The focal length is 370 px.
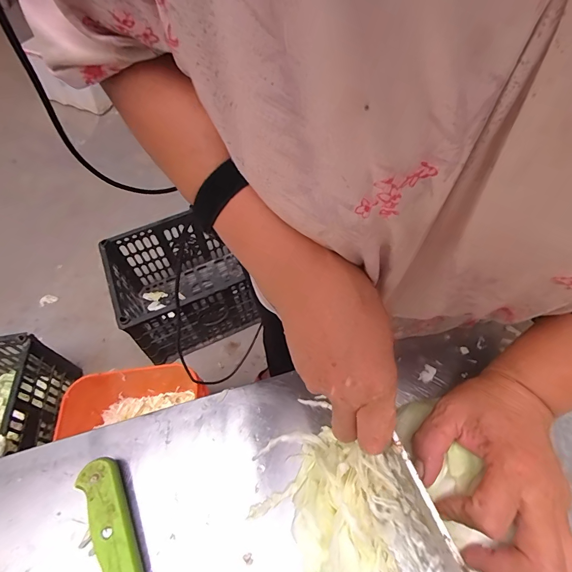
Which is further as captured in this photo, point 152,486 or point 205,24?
point 152,486

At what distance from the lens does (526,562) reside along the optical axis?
0.682 ft

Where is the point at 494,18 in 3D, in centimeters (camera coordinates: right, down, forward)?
(6.7, -8.6, 11.7)

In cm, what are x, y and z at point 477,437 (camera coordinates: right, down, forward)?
(12.9, 10.2, 24.8)

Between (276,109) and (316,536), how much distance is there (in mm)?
298

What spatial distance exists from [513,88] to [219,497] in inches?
13.31

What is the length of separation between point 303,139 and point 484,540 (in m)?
0.271

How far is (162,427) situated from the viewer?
1.129ft

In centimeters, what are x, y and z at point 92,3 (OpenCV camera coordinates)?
(-10.0, -14.7, 19.0)

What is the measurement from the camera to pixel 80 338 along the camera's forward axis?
1289 millimetres

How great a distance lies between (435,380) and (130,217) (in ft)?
6.562

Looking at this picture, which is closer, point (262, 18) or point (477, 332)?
point (262, 18)

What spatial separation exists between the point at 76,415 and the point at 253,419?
709 millimetres

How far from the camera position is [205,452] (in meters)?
0.330

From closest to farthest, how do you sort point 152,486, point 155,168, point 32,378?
point 152,486 → point 32,378 → point 155,168

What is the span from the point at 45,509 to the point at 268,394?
20.9 centimetres

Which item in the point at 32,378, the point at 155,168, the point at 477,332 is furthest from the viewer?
the point at 155,168

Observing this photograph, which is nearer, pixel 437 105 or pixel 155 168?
pixel 437 105

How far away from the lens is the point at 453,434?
25.7 cm

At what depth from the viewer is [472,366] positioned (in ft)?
1.211

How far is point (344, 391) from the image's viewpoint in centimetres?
22.9

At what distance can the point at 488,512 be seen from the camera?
214 millimetres

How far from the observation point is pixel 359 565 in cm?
26.5
